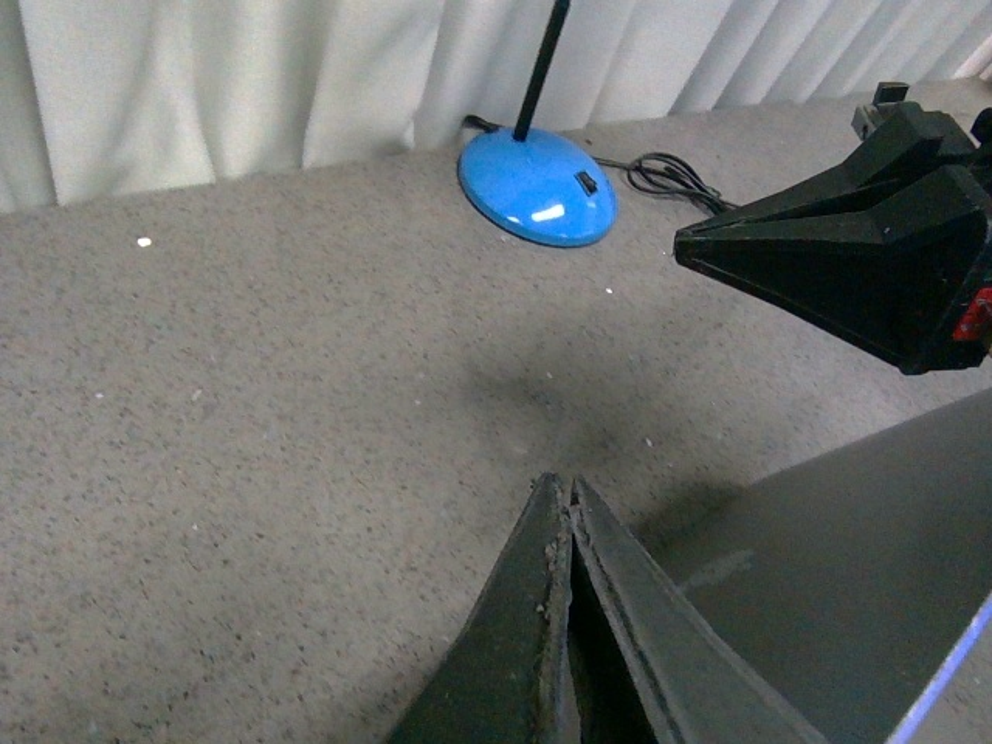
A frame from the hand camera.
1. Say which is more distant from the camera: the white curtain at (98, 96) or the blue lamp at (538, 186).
the blue lamp
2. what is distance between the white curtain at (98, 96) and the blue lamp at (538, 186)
0.296 meters
